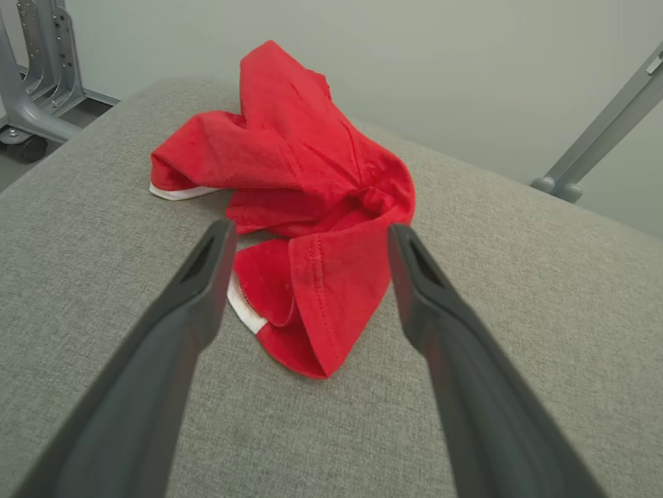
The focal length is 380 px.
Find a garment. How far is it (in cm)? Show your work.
Position in the image: (299, 203)
Edge pixels: (202, 113), (379, 305)
Apparent size = √((379 − 202)² + (305 − 113)²) = 261 px
Actual size ≈ 15.9 cm
Distance = focal length × actual size / apparent size = 380 × 15.9 / 261 = 23.1 cm
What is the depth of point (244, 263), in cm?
22.3
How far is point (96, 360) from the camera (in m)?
0.186
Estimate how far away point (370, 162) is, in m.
0.210
